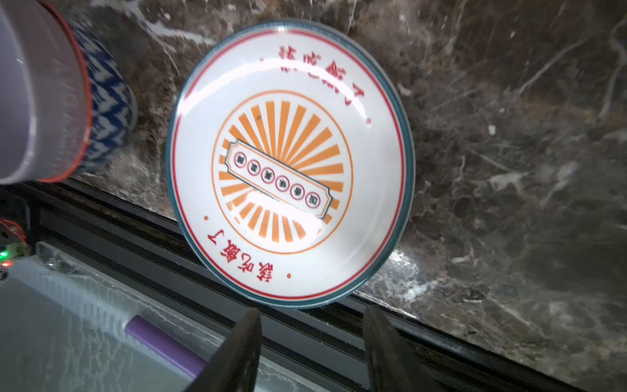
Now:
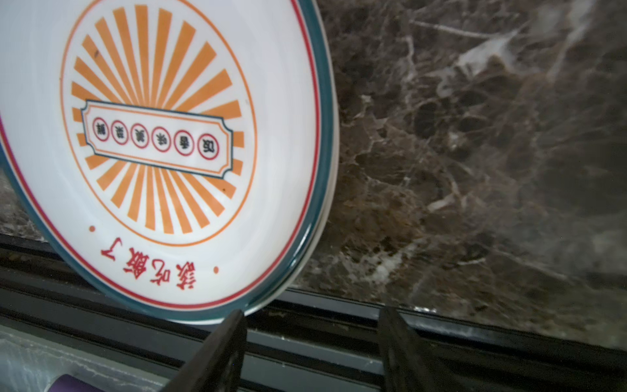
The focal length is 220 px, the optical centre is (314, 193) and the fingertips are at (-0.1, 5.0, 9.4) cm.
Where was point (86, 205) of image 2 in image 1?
[207, 201]
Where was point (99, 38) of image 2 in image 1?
[265, 110]
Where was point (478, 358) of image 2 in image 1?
[459, 367]
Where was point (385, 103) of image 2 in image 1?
[439, 190]
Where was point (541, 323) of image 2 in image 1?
[508, 350]
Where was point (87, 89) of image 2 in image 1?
[242, 133]
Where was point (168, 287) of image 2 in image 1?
[250, 275]
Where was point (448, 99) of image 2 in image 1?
[479, 199]
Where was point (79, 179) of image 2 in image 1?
[209, 183]
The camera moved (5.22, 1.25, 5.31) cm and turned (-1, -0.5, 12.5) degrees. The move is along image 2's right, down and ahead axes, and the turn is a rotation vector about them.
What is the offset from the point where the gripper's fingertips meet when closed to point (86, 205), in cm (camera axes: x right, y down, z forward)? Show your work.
In image 1: (207, 201)
Lens distortion: small
Without the rotation = (207, 201) rotated by (1, 0.5, -12.5) degrees = (213, 220)
Parallax in x = 213 - 86 = 127 px
Pixels from centre = 213 - 314 = -101 px
Depth = (focal length × move right - pixels from centre × move ahead) / parallax = (220 × 5.22 - (-101) × 5.31) / 127 = (1148.4 - (-536.31)) / 127 = 1684.71 / 127 = 13.3 cm
Right of the camera = (x - centre x) × depth / focal length = (86 - 314) × 13.3 / 220 = -13.8 cm
Down from the camera = (y - centre y) × depth / focal length = (205 - 193) × 13.3 / 220 = 0.7 cm
Offset = (right, down, depth) - fingertips = (-13.8, 0.7, 13.3) - (-0.1, 5.0, 9.4) = (-13.7, -4.3, 3.9) cm
If I closed now, would that point be between the fingertips? no
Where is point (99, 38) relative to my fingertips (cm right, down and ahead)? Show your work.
In image 1: (265, 110)
Lens distortion: small
Without the rotation = (265, 110) rotated by (1, 0.5, -12.5) degrees = (249, 118)
Parallax in x = 249 - 99 = 150 px
Pixels from centre = 249 - 314 = -65 px
Depth = (focal length × move right - pixels from centre × move ahead) / parallax = (220 × 5.22 - (-65) × 5.31) / 150 = (1148.4 - (-345.15)) / 150 = 1493.55 / 150 = 10.0 cm
Right of the camera ≈ -9.8 cm
Down from the camera ≈ -6.6 cm
Offset = (right, down, depth) - fingertips = (-9.8, -6.6, 10.0) - (-0.1, 5.0, 9.4) = (-9.7, -11.6, 0.6) cm
If I closed now, would that point be between the fingertips? no
